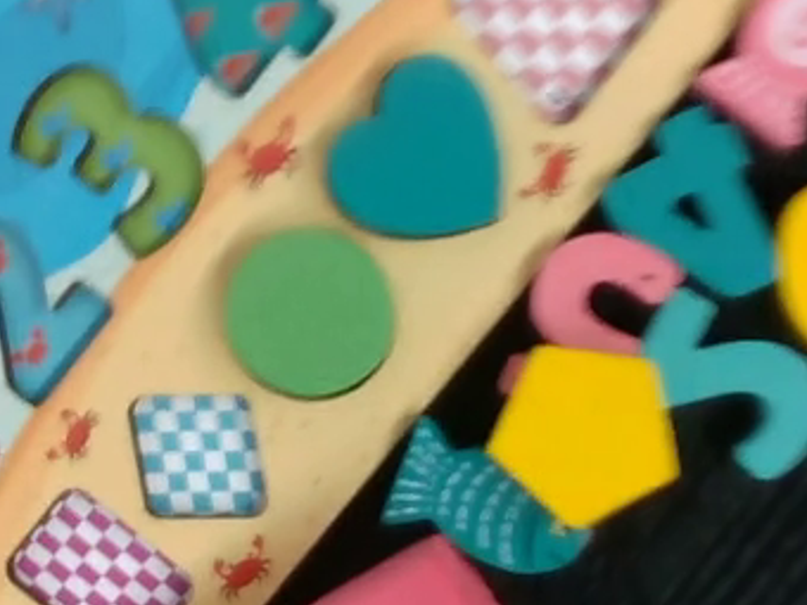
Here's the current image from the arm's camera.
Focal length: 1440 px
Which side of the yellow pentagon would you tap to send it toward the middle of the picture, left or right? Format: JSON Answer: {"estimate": "right"}
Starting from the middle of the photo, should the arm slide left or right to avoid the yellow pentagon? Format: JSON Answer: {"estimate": "left"}
